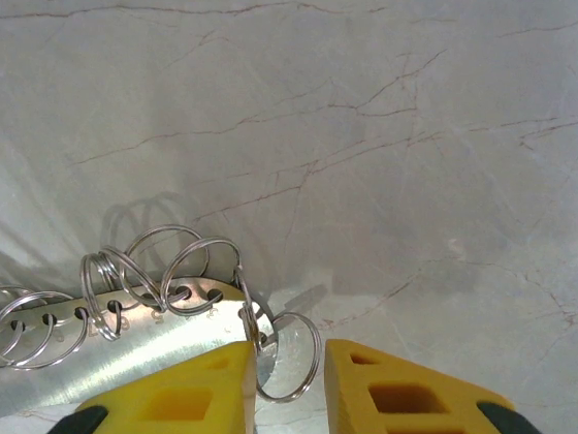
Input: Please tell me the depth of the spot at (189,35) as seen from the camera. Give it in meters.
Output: roughly 0.093 m
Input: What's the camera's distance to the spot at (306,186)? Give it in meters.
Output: roughly 0.102 m
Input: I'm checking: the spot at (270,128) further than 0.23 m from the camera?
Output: nope
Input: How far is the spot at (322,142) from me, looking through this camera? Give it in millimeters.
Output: roughly 99 mm
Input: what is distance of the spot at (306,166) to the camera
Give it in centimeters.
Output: roughly 10.1 cm
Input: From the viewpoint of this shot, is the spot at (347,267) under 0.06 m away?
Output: nope
